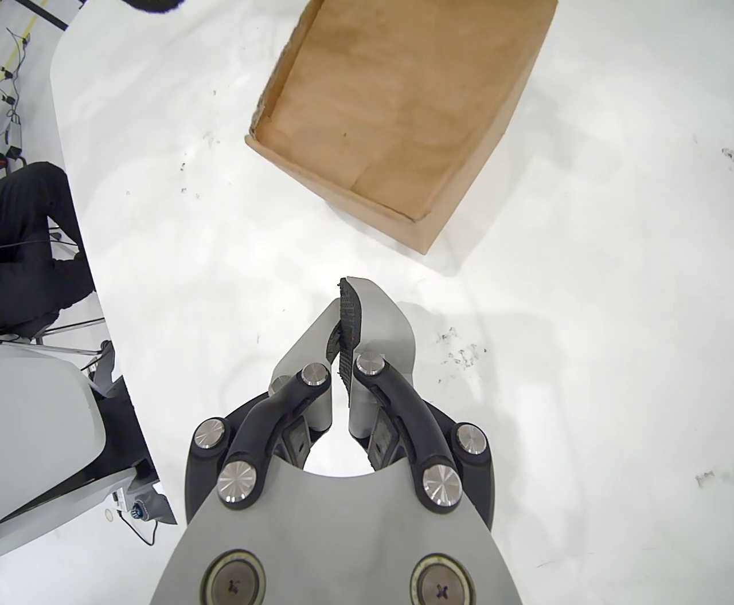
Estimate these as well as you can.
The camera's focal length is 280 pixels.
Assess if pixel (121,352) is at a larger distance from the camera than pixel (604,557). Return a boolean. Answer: true
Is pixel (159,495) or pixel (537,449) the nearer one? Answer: pixel (537,449)
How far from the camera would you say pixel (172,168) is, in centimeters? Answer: approximately 23.7 cm
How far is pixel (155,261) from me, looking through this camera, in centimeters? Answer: approximately 24.3 cm
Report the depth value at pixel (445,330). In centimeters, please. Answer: approximately 15.5 cm
